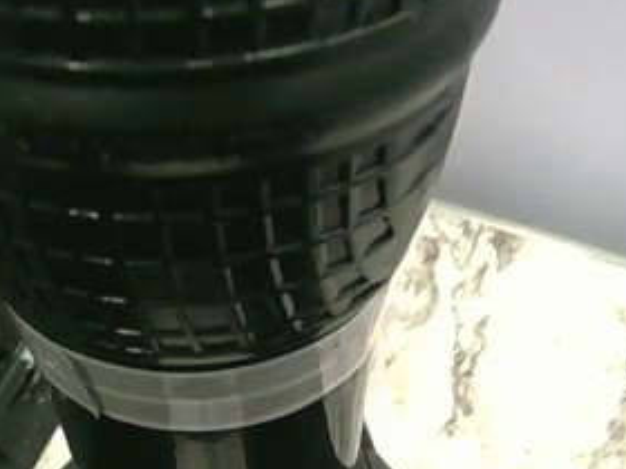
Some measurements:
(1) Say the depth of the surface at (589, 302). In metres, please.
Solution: Estimated at 0.619 metres.
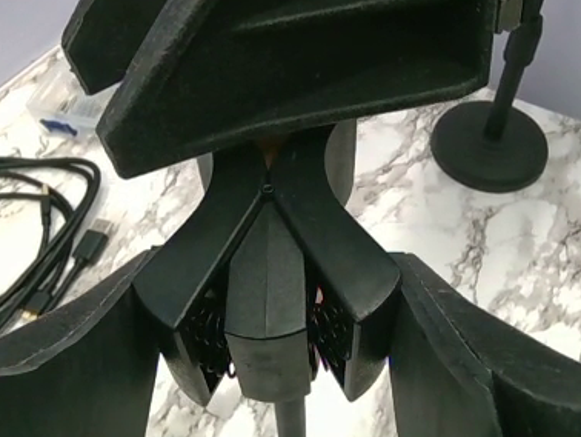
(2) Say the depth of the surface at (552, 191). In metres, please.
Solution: Estimated at 0.546 metres.
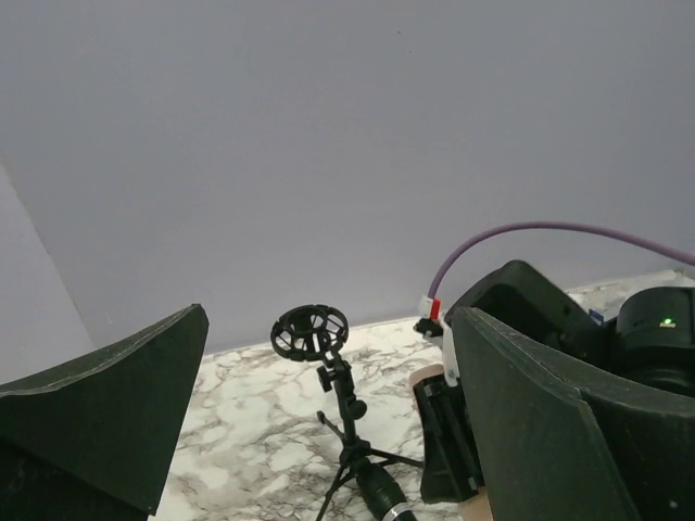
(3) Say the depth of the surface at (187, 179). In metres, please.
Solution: Estimated at 0.638 metres.
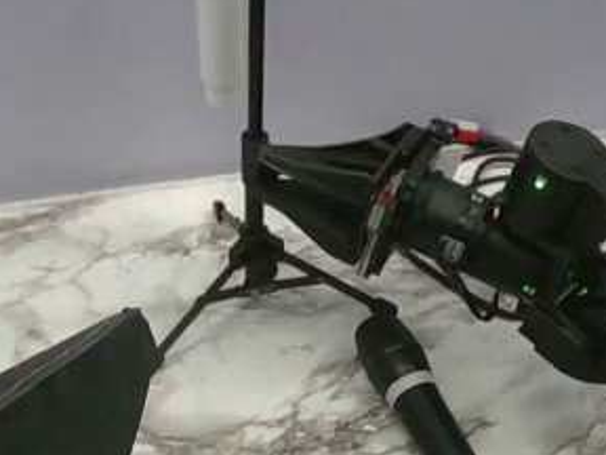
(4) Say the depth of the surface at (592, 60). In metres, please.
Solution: Estimated at 0.845 metres.
